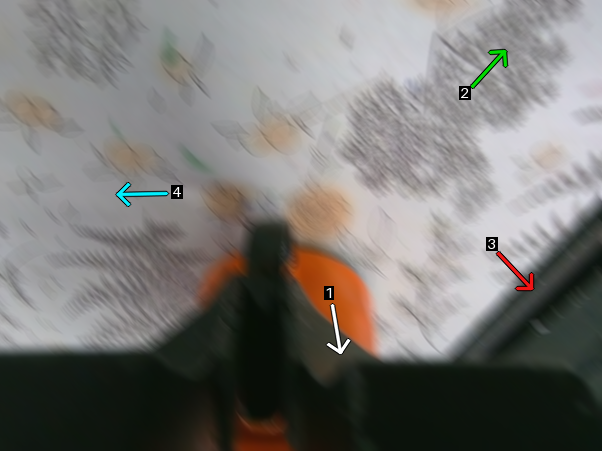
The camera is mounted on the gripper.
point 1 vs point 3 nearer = point 1
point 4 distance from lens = 16 centimeters
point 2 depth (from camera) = 13 centimeters
